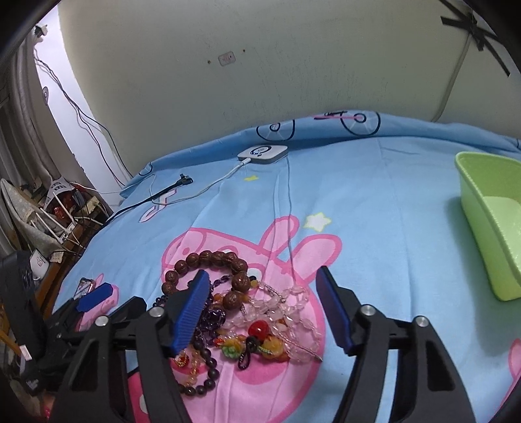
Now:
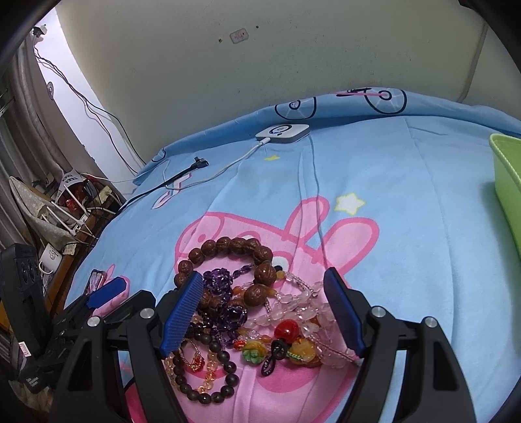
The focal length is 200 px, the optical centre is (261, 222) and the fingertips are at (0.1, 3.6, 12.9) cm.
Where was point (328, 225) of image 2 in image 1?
[297, 240]
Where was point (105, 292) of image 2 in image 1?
[95, 297]
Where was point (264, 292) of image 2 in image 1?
[240, 297]
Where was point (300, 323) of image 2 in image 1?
[270, 323]
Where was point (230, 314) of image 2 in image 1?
[211, 316]
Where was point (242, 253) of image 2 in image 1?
[221, 265]
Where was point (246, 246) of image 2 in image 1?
[225, 259]
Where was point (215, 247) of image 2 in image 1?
[198, 259]
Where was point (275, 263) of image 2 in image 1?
[250, 274]
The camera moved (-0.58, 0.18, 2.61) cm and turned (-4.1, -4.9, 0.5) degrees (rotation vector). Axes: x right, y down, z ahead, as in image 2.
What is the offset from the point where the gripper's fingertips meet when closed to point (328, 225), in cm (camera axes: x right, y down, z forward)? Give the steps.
Same point in image 1: (297, 240)
Lens distortion: too large to triangulate
Depth ≈ 16.4 cm
Right of the camera ≈ 5.7 cm
Down from the camera ≈ 0.2 cm
Offset = (right, down, depth) - fingertips = (5.7, 0.2, 16.4) - (0.1, 3.6, 12.9) = (5.6, -3.4, 3.5) cm
Would the fingertips close on that exact spot? no
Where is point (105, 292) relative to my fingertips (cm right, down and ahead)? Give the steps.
Same point in image 1: (95, 297)
Lens distortion: too large to triangulate
Depth ≈ 16.9 cm
Right of the camera ≈ -18.1 cm
Down from the camera ≈ 8.1 cm
Offset = (right, down, depth) - fingertips = (-18.1, 8.1, 16.9) - (0.1, 3.6, 12.9) = (-18.2, 4.5, 4.0) cm
Would the fingertips close on that exact spot? no
